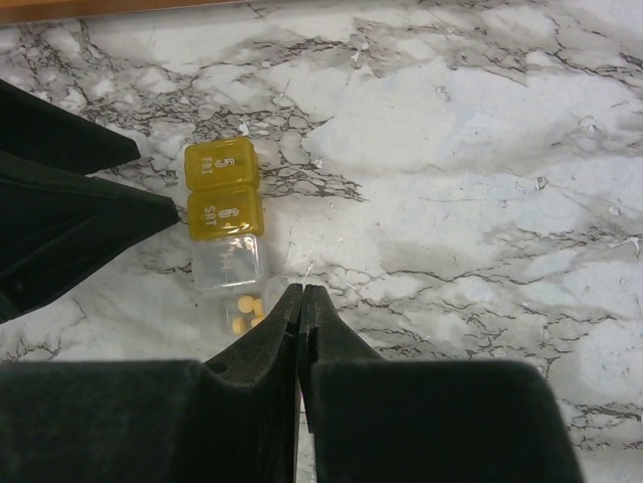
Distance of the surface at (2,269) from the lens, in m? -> Approximately 0.151 metres.
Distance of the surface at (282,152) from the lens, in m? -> Approximately 0.251 metres.
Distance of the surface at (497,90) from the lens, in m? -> Approximately 0.239 metres.
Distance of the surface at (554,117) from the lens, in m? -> Approximately 0.232 metres.
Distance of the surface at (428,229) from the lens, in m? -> Approximately 0.231 metres.
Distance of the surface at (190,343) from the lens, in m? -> Approximately 0.240 metres.
